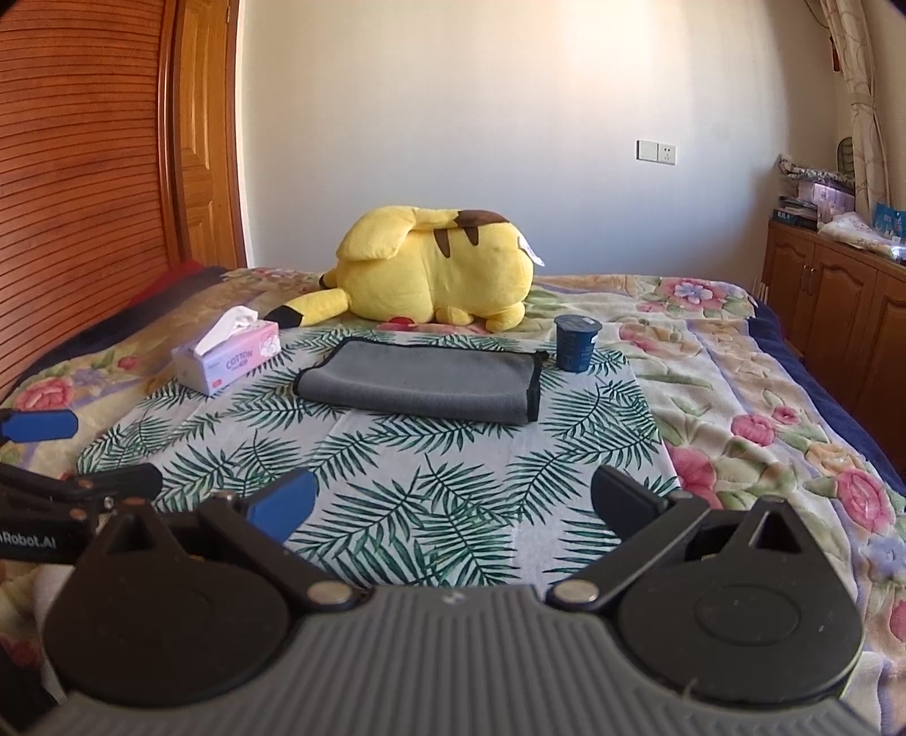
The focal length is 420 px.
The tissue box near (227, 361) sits 522 mm from the camera.
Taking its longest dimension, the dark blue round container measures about 81 mm.
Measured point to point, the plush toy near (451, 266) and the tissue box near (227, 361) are 428 mm apart.
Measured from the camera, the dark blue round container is 545 mm away.
